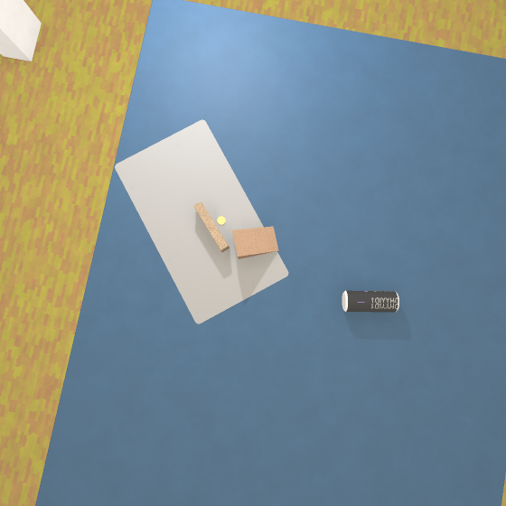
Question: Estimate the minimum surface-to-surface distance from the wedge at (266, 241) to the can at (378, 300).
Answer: Around 19.7 cm.

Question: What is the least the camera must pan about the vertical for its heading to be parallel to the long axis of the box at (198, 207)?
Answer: Around 31 degrees.

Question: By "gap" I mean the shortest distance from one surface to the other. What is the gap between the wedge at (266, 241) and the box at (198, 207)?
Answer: Around 1.7 cm.

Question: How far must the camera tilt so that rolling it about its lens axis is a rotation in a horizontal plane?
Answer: Around 6 degrees.

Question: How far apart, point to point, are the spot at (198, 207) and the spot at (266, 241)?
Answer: Around 19.5 cm.

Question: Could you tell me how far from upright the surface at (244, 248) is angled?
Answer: Around 54 degrees.

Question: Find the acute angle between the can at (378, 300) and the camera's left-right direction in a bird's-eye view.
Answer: Around 1 degree.

